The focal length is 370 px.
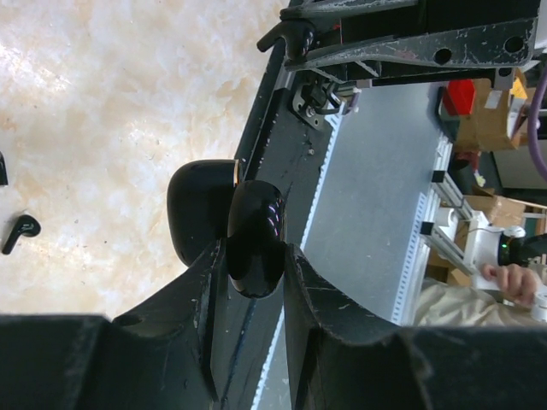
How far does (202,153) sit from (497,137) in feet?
9.925

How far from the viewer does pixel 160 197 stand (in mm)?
351

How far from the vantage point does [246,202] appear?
12.7 cm

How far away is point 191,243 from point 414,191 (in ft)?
2.372

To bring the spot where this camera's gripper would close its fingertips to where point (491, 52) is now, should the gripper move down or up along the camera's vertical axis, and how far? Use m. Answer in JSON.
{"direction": "up", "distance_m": 0.095}

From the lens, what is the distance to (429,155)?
833 millimetres

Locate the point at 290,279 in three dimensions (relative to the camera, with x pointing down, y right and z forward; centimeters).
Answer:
(2.2, 0.5, 11.1)

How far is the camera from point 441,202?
92.6 cm

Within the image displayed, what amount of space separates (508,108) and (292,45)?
3048mm

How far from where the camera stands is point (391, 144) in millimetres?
693

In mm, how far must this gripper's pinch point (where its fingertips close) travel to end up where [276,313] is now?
356

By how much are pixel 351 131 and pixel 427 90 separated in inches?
12.58

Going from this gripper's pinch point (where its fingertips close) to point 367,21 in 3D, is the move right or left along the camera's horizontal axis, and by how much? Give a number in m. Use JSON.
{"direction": "right", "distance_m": 0.055}

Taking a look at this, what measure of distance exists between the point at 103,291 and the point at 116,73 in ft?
0.624

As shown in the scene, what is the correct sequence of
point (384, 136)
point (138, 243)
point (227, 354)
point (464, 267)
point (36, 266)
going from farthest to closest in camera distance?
point (464, 267), point (384, 136), point (227, 354), point (138, 243), point (36, 266)

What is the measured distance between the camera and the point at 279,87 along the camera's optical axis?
18.38 inches

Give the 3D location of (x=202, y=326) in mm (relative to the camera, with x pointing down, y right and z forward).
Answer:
(28, -16, 84)

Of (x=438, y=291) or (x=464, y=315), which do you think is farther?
(x=438, y=291)

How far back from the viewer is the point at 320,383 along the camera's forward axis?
6.3 centimetres

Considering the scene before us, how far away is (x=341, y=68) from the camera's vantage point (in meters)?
0.228

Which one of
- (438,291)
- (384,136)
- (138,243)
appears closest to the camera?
(138,243)

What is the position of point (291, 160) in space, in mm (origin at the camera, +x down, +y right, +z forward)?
(-59, 22, 485)

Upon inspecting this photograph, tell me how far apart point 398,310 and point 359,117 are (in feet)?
1.358

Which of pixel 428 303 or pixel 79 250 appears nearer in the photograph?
pixel 79 250

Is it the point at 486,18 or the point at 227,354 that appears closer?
the point at 486,18

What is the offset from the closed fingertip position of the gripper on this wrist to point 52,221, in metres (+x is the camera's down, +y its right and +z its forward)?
(-0.006, -0.166, 0.132)

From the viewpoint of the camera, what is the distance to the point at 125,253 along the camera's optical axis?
0.329 meters
